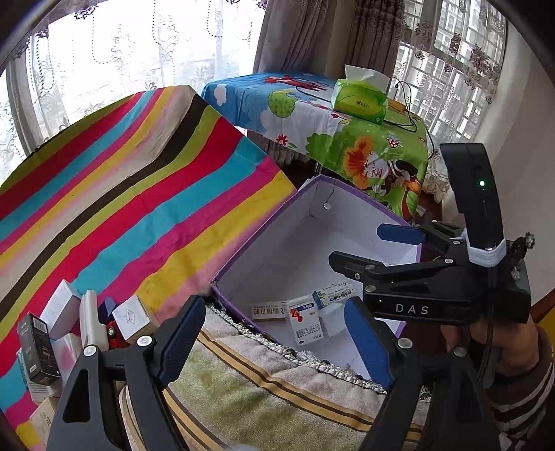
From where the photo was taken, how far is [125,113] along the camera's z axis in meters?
0.434

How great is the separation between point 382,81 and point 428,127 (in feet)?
3.593

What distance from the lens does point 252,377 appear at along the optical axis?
0.141 m

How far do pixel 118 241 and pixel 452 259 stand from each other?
16.22 inches

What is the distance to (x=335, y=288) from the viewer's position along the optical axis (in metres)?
0.360

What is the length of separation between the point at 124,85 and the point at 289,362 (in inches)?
31.14

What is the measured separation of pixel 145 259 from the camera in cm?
26.9

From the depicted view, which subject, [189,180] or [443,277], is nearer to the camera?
[443,277]

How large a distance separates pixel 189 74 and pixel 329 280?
0.784 metres

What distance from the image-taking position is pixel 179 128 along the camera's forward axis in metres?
0.406

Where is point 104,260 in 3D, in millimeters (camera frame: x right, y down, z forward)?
(-264, 32, 257)

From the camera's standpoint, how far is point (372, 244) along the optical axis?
1.426 ft

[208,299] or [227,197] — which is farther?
[227,197]

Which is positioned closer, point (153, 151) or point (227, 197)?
point (227, 197)

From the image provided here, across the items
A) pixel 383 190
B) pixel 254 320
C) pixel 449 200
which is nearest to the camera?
pixel 254 320

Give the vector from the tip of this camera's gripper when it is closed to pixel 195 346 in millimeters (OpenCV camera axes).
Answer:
(-73, 65, 43)

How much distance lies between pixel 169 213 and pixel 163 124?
0.261 metres

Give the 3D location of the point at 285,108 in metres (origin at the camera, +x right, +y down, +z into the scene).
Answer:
(0.029, -0.333, 0.470)

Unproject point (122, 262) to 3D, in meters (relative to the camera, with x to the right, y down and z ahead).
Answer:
(-0.225, 0.033, 0.260)

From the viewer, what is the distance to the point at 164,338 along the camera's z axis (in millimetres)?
74

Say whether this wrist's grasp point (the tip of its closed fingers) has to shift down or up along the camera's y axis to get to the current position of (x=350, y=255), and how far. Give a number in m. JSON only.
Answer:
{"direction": "up", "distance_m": 0.022}

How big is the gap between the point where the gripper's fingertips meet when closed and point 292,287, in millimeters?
256

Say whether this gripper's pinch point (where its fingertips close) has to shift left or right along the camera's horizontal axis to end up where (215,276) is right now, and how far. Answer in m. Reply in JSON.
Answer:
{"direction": "left", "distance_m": 0.071}

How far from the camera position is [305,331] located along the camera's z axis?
0.329 m

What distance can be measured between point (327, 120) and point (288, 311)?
41.9 cm

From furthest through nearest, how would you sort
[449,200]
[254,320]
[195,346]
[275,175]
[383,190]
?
[449,200]
[383,190]
[275,175]
[254,320]
[195,346]

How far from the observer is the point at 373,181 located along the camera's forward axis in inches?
18.09
